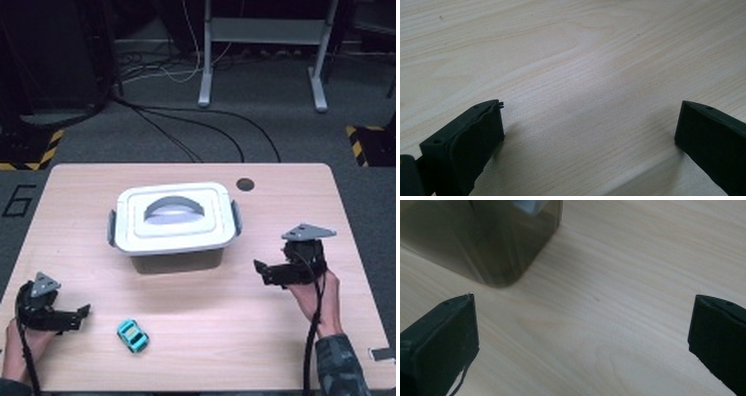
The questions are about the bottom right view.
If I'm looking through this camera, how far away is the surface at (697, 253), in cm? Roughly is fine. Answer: About 26 centimetres.
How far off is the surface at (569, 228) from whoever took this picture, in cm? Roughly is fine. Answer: About 27 centimetres from the camera.
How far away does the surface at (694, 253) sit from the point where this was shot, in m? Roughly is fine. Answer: 0.26 metres, roughly.
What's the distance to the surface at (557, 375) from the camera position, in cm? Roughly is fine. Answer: I'd estimate 19 centimetres.
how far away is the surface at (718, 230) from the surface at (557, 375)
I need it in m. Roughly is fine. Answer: I get 0.25 metres.
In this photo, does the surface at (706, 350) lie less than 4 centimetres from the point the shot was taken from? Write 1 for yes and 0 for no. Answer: 0
